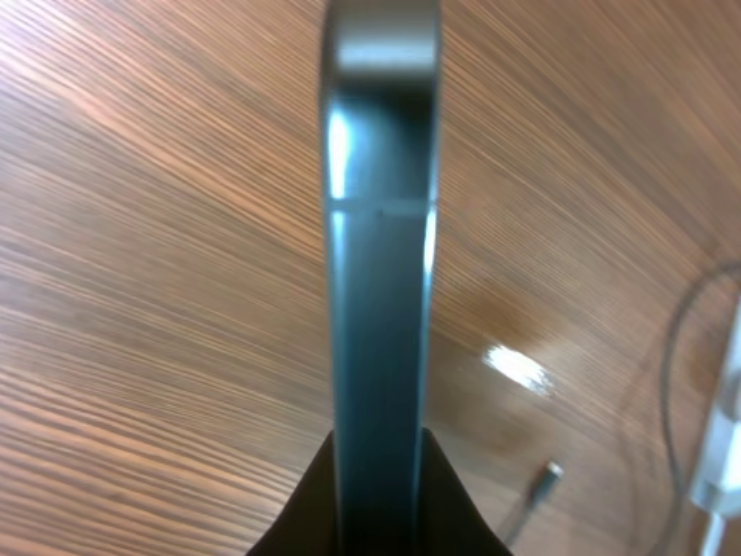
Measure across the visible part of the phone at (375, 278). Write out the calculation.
Physical size ≈ 1.1 cm
Edges: (328, 278), (431, 278)
Apparent size = 431 - 328 = 103 px
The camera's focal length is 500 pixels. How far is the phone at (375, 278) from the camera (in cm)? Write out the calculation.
Distance from the camera = focal length · physical size / apparent size = 500 · 1.1 / 103 = 5.3 cm
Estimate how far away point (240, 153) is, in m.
0.253
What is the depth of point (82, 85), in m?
0.223
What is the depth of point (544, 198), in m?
0.323
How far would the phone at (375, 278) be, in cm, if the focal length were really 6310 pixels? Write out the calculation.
Distance from the camera = focal length · physical size / apparent size = 6310 · 1.1 / 103 = 67.4 cm
